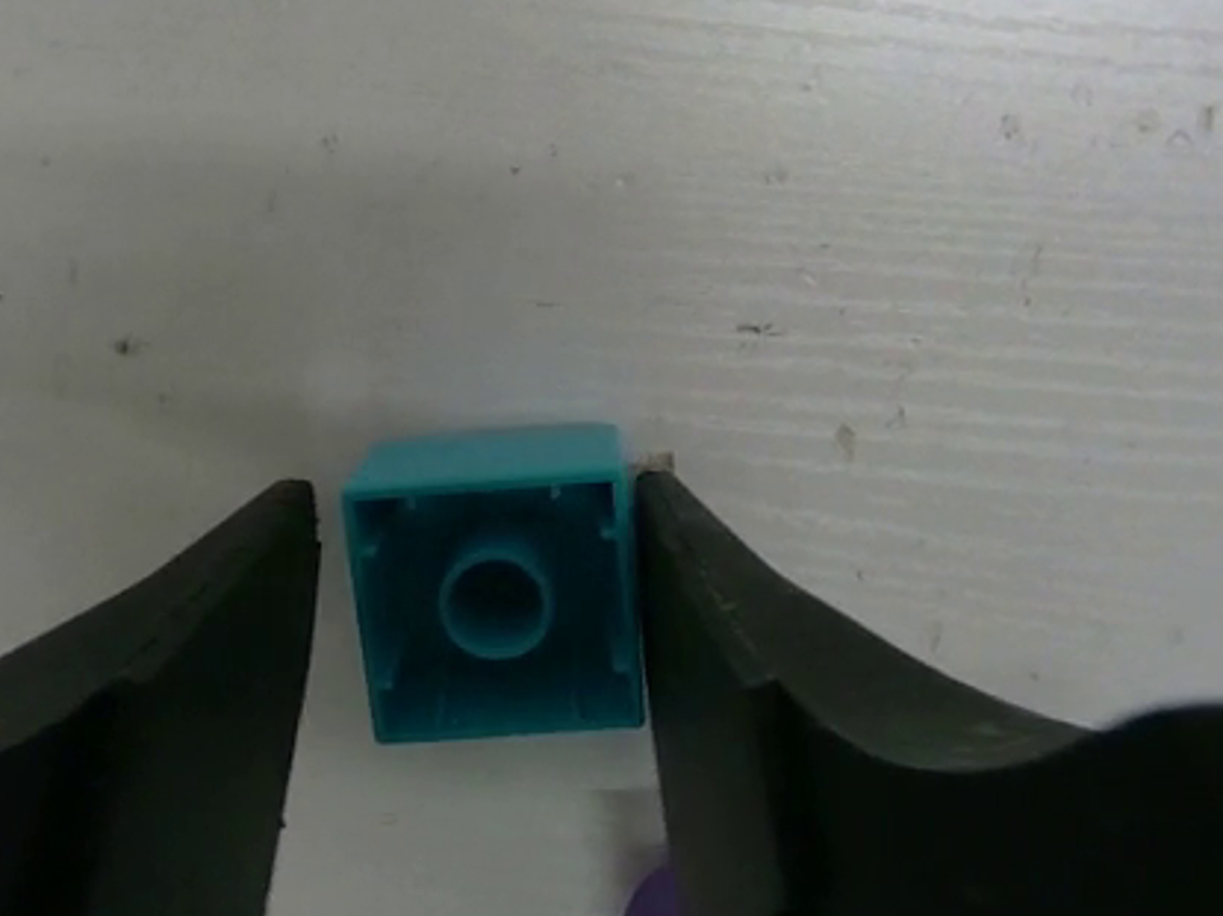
**For my lab report, what is the width of the small square teal plastic brick?
A) 3.2 centimetres
B) 4.5 centimetres
C) 6.4 centimetres**
A

**Please tell me the depth of the small square teal plastic brick as seen from the camera.
A) 13.6 centimetres
B) 19.2 centimetres**
A

